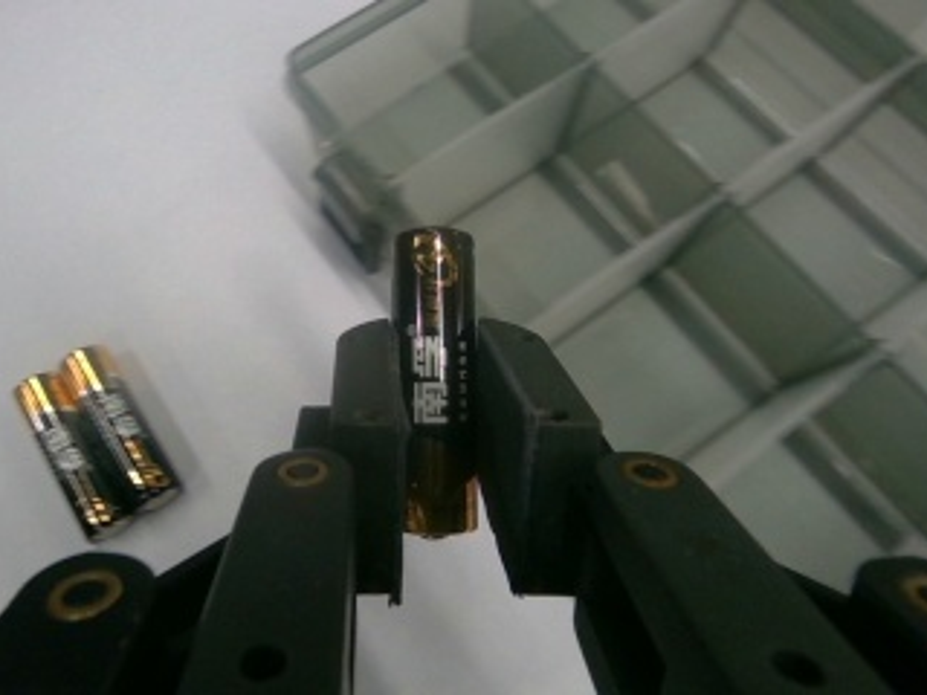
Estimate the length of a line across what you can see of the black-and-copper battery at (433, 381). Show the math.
True span ≈ 4.8 cm
Edges: (432, 229), (436, 536)
Span in pixels = √((436 - 432)² + (536 - 229)²) = 307 px
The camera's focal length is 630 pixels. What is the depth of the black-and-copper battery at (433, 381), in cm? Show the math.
Distance from the camera = focal length × true span / span in pixels = 630 × 4.8 / 307 = 9.9 cm
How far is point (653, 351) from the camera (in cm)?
17.9
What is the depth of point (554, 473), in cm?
7.3
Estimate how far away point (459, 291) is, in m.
0.100
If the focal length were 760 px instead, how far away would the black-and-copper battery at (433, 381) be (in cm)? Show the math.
Distance from the camera = focal length × true span / span in pixels = 760 × 4.8 / 307 = 11.9 cm
